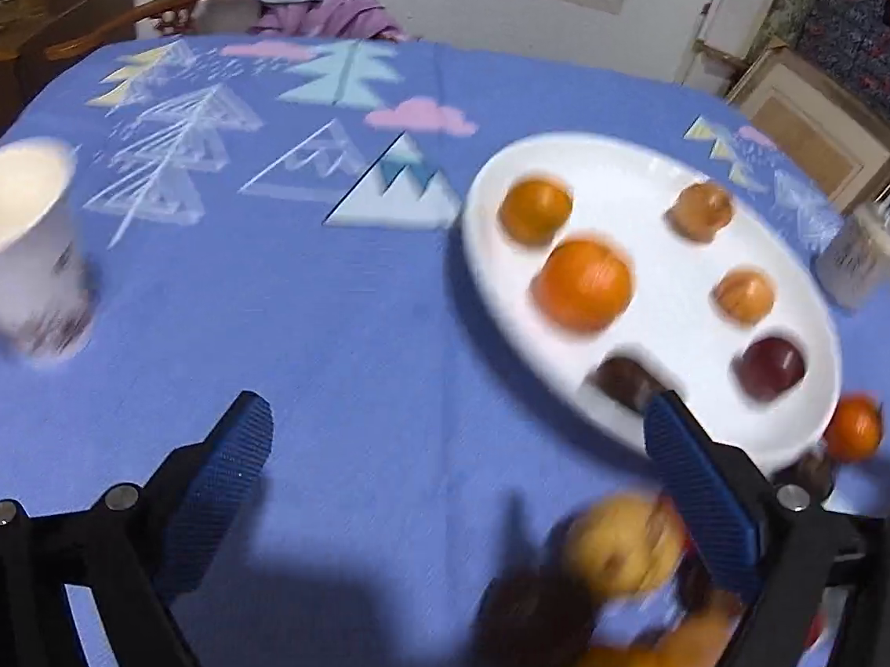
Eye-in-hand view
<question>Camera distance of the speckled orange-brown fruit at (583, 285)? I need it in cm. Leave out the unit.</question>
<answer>21.6</answer>
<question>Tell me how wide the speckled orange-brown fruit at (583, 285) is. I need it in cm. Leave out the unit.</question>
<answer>4.5</answer>
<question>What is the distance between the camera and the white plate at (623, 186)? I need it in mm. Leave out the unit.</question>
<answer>335</answer>
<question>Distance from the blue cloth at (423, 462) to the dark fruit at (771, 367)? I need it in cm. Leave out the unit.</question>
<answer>18.3</answer>
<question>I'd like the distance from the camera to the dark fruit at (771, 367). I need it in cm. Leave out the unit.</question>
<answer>21.1</answer>
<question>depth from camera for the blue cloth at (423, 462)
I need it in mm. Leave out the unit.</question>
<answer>182</answer>
